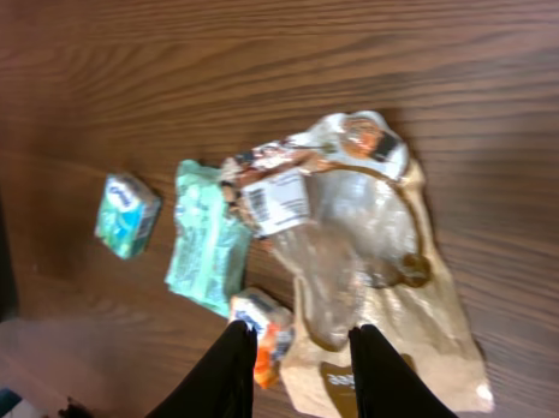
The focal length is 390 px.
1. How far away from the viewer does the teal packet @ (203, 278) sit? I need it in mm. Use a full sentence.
Seen from the camera, the teal packet @ (203, 278) lies at a depth of 330 mm.
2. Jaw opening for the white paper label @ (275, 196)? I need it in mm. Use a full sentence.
Measured across, the white paper label @ (275, 196) comes to 43 mm.
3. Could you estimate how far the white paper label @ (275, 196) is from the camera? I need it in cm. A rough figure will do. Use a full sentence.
The z-distance from the camera to the white paper label @ (275, 196) is 28 cm.
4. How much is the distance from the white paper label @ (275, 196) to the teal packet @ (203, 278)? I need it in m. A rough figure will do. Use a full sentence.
Measured point to point, the white paper label @ (275, 196) and the teal packet @ (203, 278) are 0.11 m apart.
